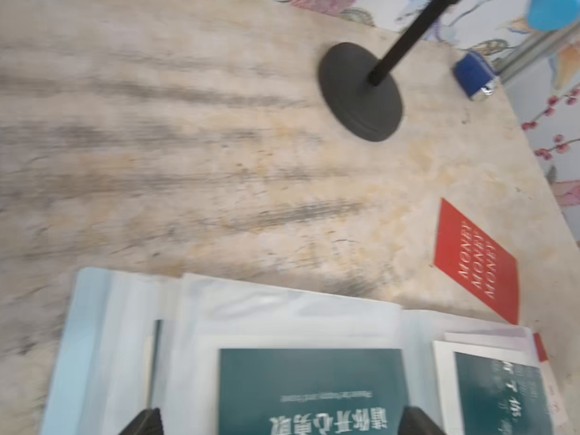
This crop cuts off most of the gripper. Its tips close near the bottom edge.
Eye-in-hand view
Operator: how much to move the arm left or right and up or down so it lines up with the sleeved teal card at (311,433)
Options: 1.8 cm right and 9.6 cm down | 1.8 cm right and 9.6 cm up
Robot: 1.8 cm right and 9.6 cm down
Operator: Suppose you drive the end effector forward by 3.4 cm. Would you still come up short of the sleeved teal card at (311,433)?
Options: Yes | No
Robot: Yes
